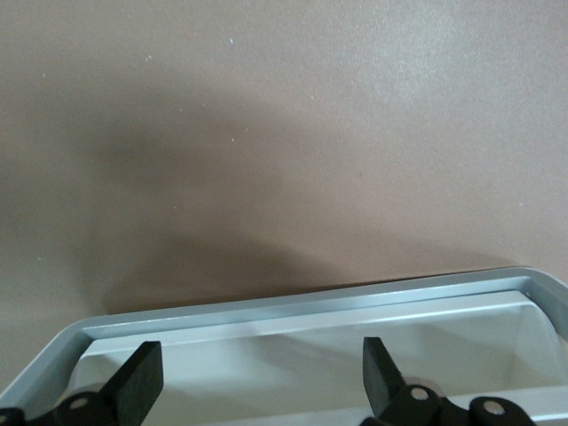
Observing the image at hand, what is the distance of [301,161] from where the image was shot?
0.581ft

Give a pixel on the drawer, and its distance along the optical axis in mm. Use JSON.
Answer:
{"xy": [444, 342], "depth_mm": 180}

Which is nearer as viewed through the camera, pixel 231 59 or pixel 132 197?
pixel 231 59

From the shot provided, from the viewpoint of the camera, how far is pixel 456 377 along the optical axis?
18.4 cm

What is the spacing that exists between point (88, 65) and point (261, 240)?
121mm

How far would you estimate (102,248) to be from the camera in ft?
0.65

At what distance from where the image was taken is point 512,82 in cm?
16.1

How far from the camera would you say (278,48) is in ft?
0.51

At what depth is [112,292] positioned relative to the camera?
209 mm

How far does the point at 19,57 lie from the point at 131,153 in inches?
2.51

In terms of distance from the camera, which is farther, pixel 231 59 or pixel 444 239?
pixel 444 239

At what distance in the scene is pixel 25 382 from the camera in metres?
0.17

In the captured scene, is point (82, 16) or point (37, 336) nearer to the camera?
point (82, 16)

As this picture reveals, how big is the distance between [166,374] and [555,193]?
0.763 ft

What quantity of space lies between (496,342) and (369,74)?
151 millimetres

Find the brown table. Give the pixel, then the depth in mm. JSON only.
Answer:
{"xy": [284, 132], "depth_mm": 171}

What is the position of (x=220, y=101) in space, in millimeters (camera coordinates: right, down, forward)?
(-32, -56, 166)

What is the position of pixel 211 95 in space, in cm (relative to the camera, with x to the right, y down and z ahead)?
(-3.6, -5.8, 16.5)

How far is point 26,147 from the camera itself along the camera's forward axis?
0.17 meters
